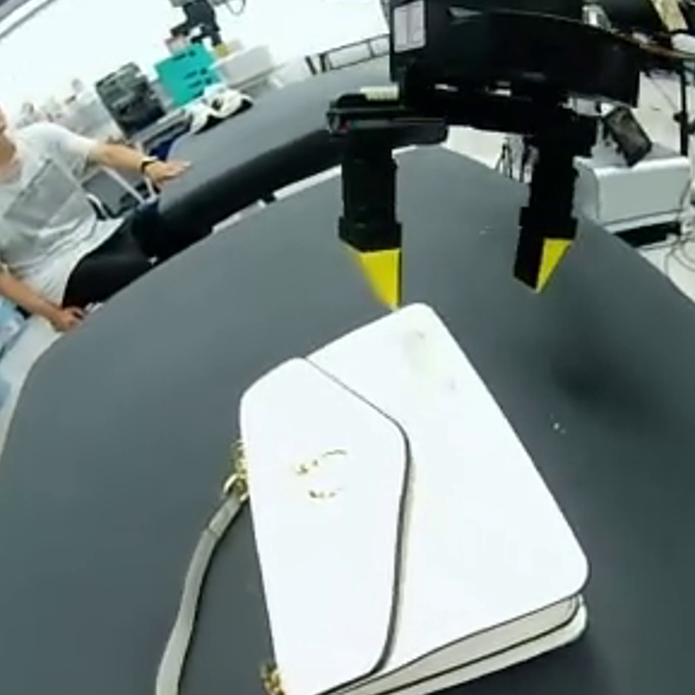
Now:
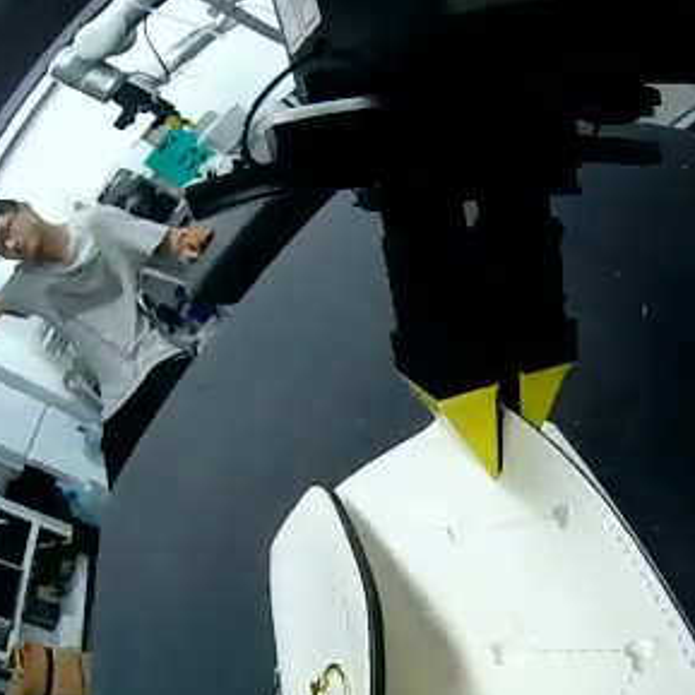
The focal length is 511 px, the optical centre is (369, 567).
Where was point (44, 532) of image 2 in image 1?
out of view
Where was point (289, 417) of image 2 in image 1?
[249, 333]
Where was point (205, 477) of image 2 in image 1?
[155, 361]
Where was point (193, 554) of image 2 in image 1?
[131, 417]
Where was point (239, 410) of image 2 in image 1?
[201, 317]
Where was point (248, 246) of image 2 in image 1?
[231, 183]
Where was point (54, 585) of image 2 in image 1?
out of view
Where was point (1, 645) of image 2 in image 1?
out of view
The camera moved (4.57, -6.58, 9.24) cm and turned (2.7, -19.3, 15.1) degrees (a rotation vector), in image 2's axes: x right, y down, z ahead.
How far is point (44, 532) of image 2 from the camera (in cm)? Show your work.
Same point in image 1: out of view, so can't triangulate
Depth: about 335.4 cm
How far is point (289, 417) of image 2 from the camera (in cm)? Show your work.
Same point in image 1: (249, 333)
Lens distortion: too large to triangulate
Depth: about 35.3 cm
